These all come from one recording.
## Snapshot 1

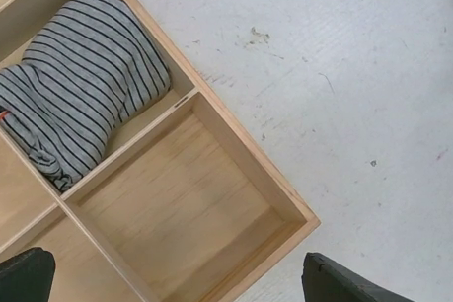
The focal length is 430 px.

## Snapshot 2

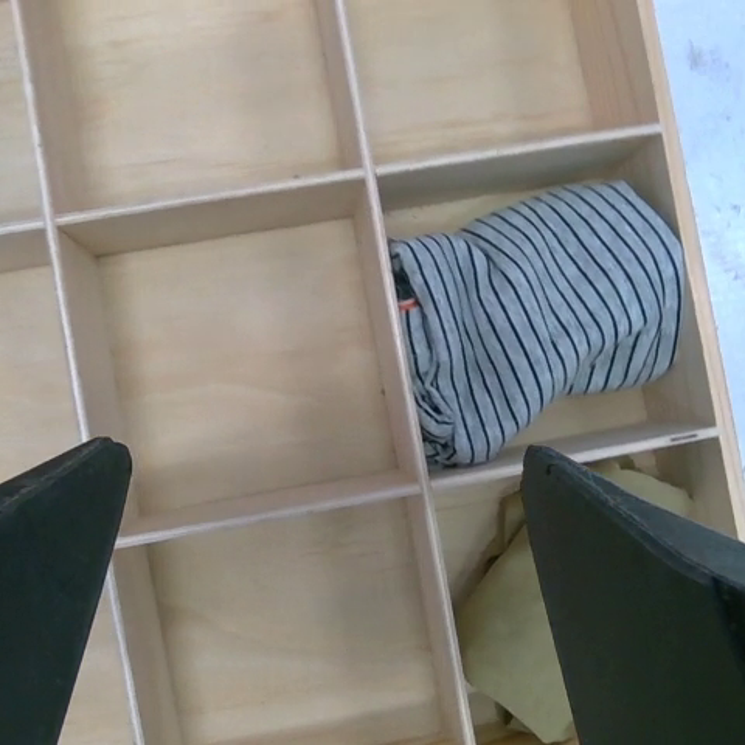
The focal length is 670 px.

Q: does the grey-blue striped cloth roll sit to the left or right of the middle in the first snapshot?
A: Left
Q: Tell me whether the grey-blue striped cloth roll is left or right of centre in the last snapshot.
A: Right
